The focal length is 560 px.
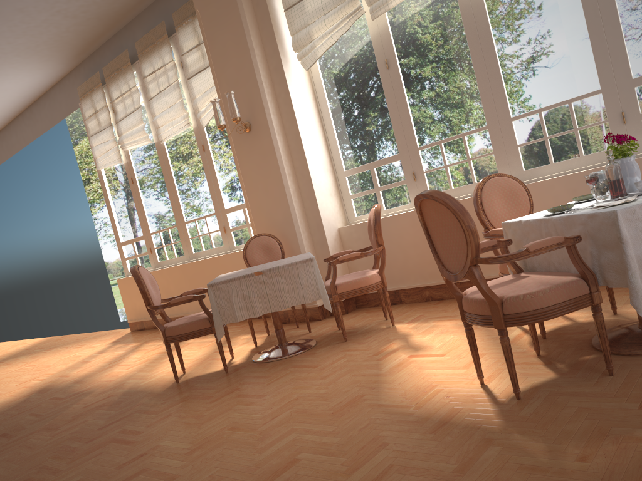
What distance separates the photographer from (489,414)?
7.26 ft

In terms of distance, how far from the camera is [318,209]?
516cm

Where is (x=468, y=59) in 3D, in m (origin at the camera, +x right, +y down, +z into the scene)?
(1.15, -1.47, 4.34)

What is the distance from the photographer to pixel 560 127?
401 cm

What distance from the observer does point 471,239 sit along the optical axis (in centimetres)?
220

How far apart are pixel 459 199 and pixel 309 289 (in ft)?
5.18

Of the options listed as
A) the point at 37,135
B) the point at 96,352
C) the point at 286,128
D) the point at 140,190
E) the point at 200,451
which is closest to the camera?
the point at 200,451

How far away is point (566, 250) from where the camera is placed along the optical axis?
243 centimetres

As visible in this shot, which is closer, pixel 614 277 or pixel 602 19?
pixel 614 277

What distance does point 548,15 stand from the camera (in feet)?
12.8

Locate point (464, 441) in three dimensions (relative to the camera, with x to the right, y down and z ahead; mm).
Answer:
(527, 714, 2038)

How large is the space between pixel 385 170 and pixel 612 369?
3.06 meters

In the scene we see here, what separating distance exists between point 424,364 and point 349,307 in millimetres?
2213

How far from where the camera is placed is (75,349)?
7.82 metres

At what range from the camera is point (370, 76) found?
16.2 ft

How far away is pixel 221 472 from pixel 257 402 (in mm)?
849

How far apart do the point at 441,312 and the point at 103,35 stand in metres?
5.93

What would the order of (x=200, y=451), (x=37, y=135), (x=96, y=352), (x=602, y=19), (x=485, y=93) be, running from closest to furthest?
(x=200, y=451) → (x=602, y=19) → (x=485, y=93) → (x=96, y=352) → (x=37, y=135)

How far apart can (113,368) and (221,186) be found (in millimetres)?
2350

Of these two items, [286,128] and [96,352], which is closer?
[286,128]

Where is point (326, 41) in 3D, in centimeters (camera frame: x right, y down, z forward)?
(5, -182, 490)

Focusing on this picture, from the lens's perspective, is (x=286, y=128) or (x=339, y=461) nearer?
(x=339, y=461)

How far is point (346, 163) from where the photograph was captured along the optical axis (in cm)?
530
